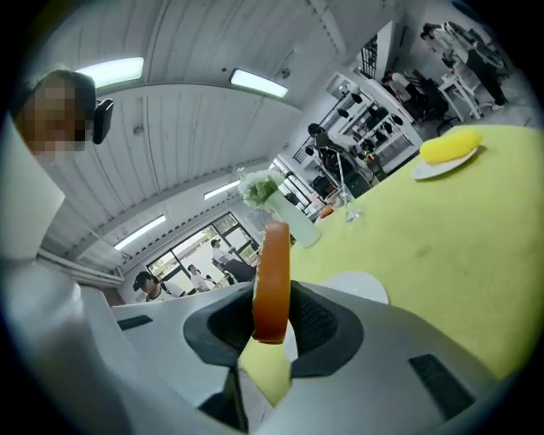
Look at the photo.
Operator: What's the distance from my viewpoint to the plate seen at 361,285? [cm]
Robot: The camera is 14.6 cm from the plate seen at 361,285.
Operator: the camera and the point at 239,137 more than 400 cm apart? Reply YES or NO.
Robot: NO
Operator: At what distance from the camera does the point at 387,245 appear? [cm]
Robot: 16.7 cm.
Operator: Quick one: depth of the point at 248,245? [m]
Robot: Estimated at 4.714 m.
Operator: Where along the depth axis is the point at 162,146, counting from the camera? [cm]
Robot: Close to 138.3 cm.
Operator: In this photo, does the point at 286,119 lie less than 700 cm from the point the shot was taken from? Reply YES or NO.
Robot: YES
